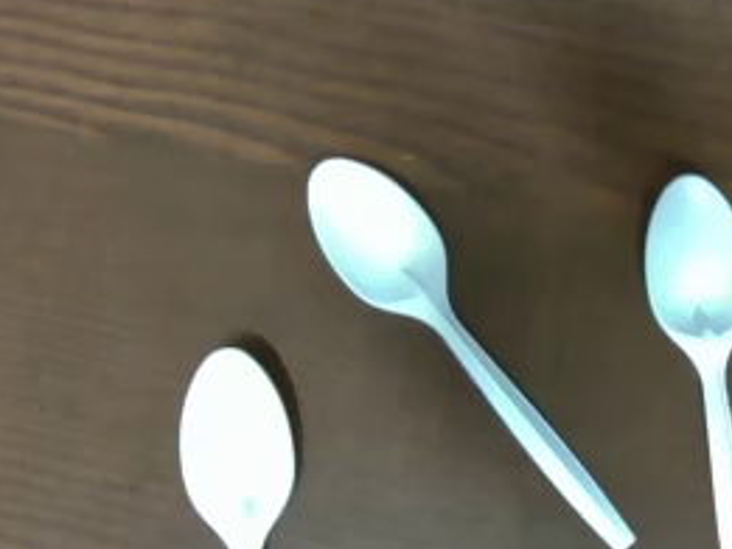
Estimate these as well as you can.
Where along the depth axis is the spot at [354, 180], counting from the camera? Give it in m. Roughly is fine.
Roughly 0.33 meters
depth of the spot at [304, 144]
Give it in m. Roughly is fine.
Roughly 0.35 meters
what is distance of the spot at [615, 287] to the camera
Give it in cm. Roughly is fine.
Roughly 32 centimeters
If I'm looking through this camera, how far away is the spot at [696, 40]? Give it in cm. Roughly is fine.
Roughly 34 centimeters
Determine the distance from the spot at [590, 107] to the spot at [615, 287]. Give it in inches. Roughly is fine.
Roughly 3 inches
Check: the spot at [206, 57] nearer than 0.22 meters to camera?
No
